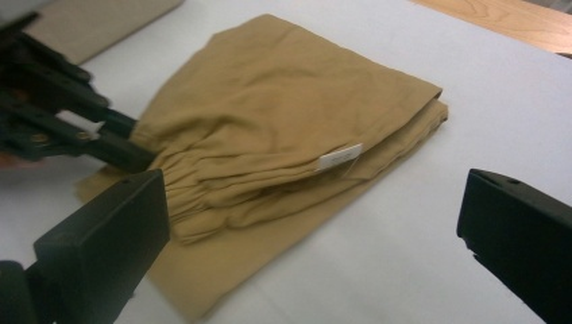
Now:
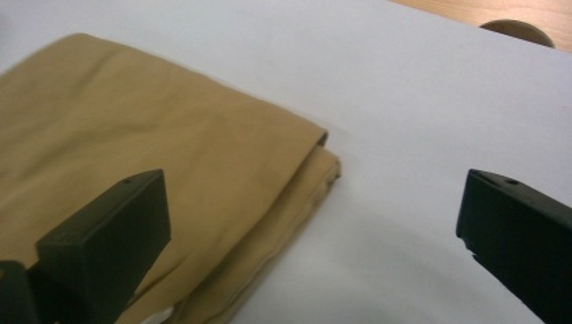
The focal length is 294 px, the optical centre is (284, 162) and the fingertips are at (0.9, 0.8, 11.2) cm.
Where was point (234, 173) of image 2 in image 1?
[380, 103]
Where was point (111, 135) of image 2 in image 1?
[294, 74]
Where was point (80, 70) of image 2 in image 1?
[275, 34]
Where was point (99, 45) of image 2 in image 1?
[283, 22]
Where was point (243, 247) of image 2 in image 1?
[387, 142]
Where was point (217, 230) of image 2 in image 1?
[375, 128]
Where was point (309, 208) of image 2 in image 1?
[428, 132]
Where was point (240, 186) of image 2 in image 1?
[386, 110]
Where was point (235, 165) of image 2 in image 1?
[381, 100]
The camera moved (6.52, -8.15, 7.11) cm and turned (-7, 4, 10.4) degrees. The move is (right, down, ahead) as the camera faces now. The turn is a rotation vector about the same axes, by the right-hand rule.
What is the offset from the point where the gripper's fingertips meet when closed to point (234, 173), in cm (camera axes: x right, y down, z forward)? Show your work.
Match in image 1: (380, 103)
Lens distortion: small
With the camera's turn undone = (380, 103) rotated by (7, -4, -10.4) degrees = (345, 51)
Parallax in y = 51 − 173 = -122 px
Pixels from centre = 51 − 162 = -111 px
Depth = (focal length × move down − pixels from centre × move ahead) ÷ parallax = (294 × (-8.15) − (-111) × 7.11) ÷ (-122) = (-2396.1 − (-789.21)) ÷ (-122) = -1606.89 ÷ (-122) = 13.2 cm
Right of the camera = (x − centre x) × depth ÷ focal length = (234 − 284) × 13.2 ÷ 294 = -2.2 cm
Down from the camera = (y − centre y) × depth ÷ focal length = (173 − 162) × 13.2 ÷ 294 = 0.5 cm
Offset = (right, down, depth) − fingertips = (-2.2, 0.5, 13.2) − (0.9, 0.8, 11.2) = (-3.1, -0.3, 2.0) cm
Would the fingertips close on that exact spot? no
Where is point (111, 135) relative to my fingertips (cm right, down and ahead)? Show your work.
Match in image 1: (294, 74)
Lens distortion: small
With the camera's turn undone = (294, 74) rotated by (7, -4, -10.4) degrees = (253, 35)
Parallax in x = 253 − 111 = 142 px
Pixels from centre = 253 − 284 = -31 px
Depth = (focal length × move right − pixels from centre × move ahead) ÷ parallax = (294 × 6.52 − (-31) × 7.11) ÷ 142 = (1916.88 − (-220.41)) ÷ 142 = 2137.29 ÷ 142 = 15.1 cm
Right of the camera = (x − centre x) × depth ÷ focal length = (111 − 284) × 15.1 ÷ 294 = -8.9 cm
Down from the camera = (y − centre y) × depth ÷ focal length = (135 − 162) × 15.1 ÷ 294 = -1.4 cm
Offset = (right, down, depth) − fingertips = (-8.9, -1.4, 15.1) − (0.9, 0.8, 11.2) = (-9.8, -2.2, 3.9) cm
Would the fingertips close on that exact spot? no
